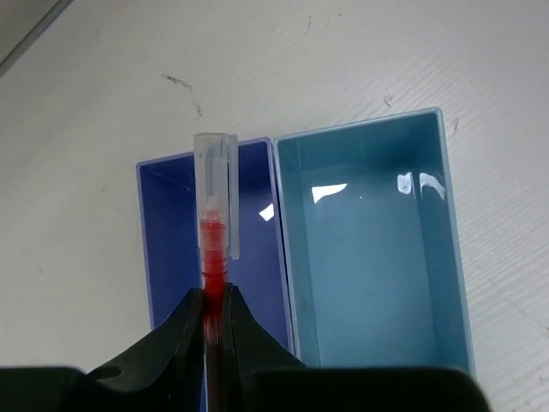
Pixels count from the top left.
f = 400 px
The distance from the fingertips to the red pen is 0.05 m.
